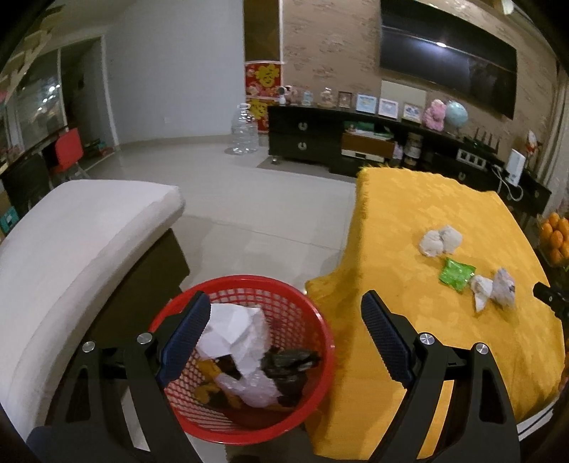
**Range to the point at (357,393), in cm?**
17.2

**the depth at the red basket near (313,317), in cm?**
23.2

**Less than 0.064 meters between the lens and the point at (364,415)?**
no

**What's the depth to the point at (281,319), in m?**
0.285

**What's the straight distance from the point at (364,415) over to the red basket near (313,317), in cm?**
12.5

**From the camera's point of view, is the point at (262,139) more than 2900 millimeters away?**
no

